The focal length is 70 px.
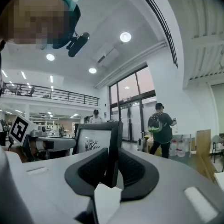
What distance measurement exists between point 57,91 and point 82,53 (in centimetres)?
300.8

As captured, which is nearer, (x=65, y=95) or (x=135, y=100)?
(x=135, y=100)

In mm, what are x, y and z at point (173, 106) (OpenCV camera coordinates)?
(2443, -219, 2223)

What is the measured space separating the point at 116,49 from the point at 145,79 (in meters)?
2.48

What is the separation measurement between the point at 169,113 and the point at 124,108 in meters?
2.63

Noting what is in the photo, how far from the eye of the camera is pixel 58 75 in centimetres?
427.6

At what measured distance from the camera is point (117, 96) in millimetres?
5001

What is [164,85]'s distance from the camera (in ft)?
8.27

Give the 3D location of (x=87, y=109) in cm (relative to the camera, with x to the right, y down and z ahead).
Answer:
(-189.3, -19.6, 517.8)

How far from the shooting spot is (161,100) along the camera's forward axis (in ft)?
8.51

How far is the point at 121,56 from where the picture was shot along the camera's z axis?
3.80 metres

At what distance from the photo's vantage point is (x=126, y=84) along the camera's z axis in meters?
4.50

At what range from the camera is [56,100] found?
3.68 m

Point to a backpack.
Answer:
(154, 123)

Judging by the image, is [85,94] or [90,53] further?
[85,94]

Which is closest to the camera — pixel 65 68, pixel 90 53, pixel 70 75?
pixel 90 53

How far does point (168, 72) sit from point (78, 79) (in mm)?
6317

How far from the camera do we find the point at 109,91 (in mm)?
5693
